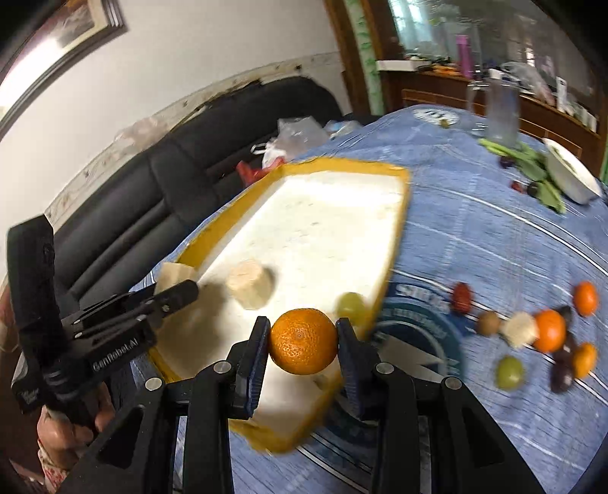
### depth from camera for the small orange @ [303, 341]
Answer in a sentence.
From where the picture was taken, the small orange @ [303, 341] is about 9.9 centimeters away.

### is the counter @ [475, 236] nearer to camera compared to the point at [181, 177]
True or false?
True

### I'd like to know how much farther the point at [252, 203] is than the point at [247, 409] from where the camera is. Answer in a sentence.
The point at [252, 203] sits deeper in the scene than the point at [247, 409], by 23.2 centimeters.

### Who's farther from the camera here, the point at [258, 182] or the point at [396, 304]? Answer in a sentence.
Of the pair the point at [258, 182] and the point at [396, 304], the one farther out is the point at [258, 182].

